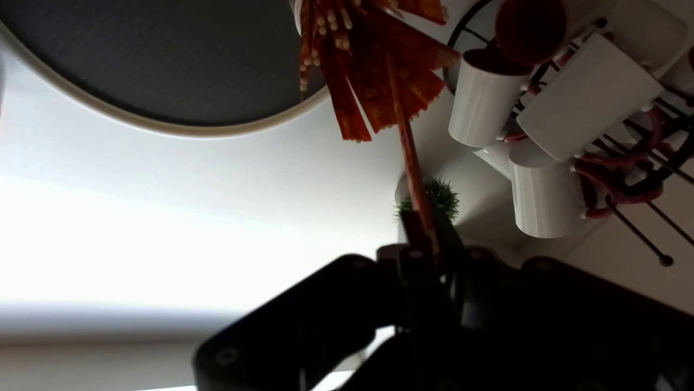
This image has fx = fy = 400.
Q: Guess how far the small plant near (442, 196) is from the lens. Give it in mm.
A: Maybe 714 millimetres.
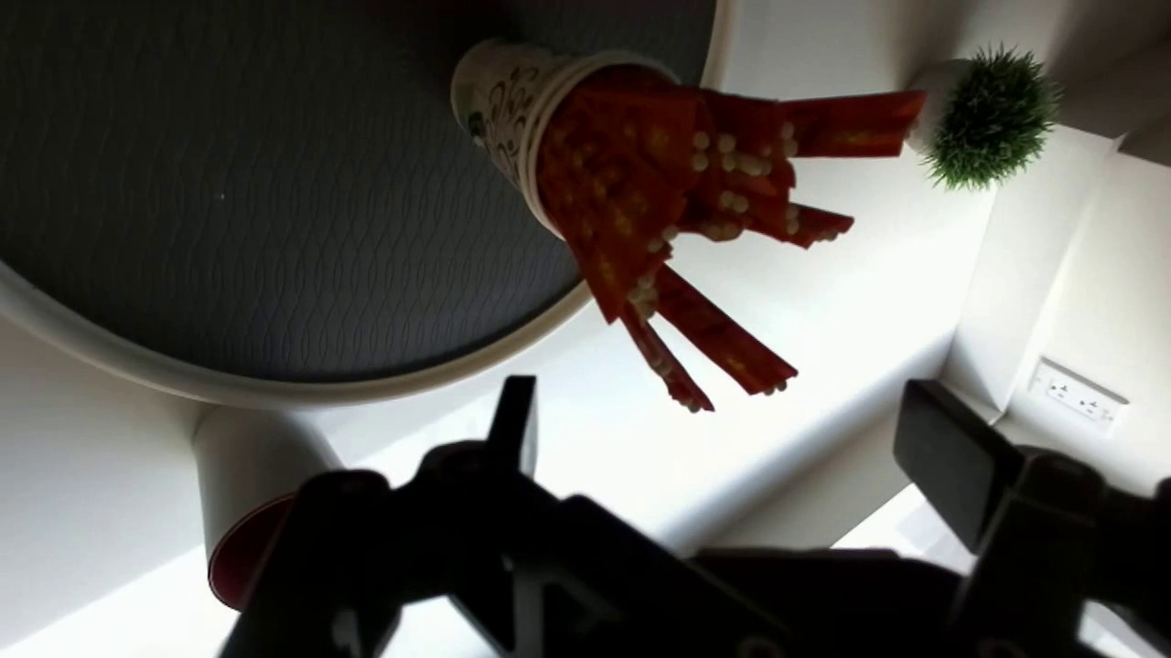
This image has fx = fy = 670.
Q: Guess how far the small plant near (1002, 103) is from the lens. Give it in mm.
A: Maybe 569 millimetres.
